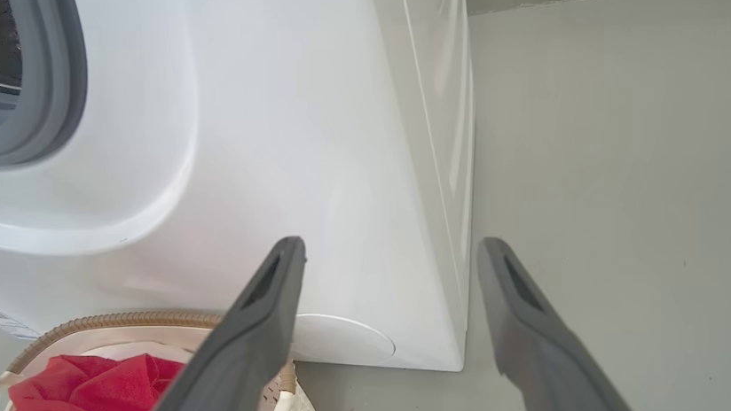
1. Determine the distance from pixel 637,193 to pixel 120,107. Report lengths in cm.
Approximately 52.6 cm
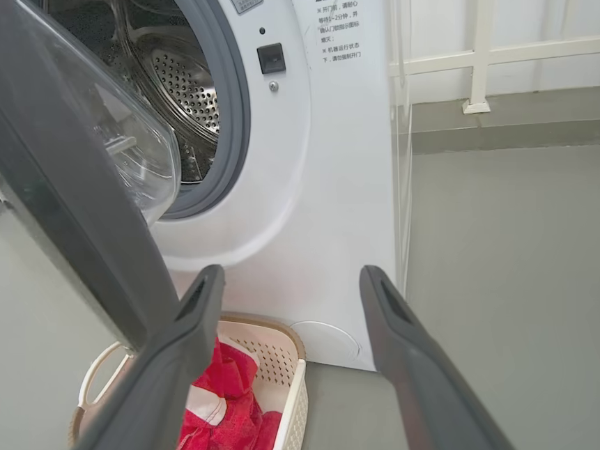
2. Determine the distance from the low kerb at 559,117 to the clothes at 225,422. Report lengths in cm.
Approximately 106.4 cm
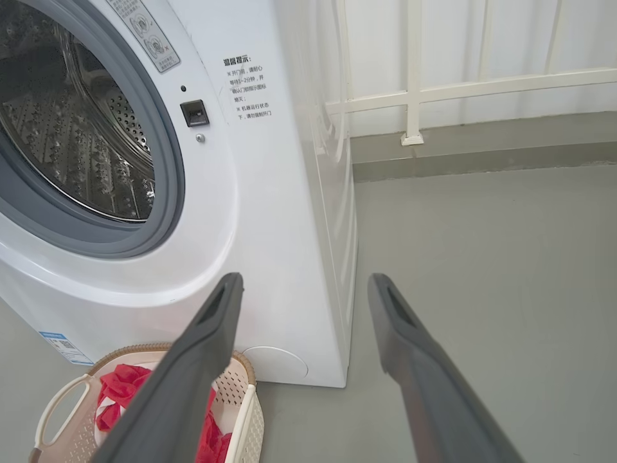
3. Determine the distance from the white railing at 462,90 to pixel 324,438. Report lengths in cm.
Approximately 103.8 cm
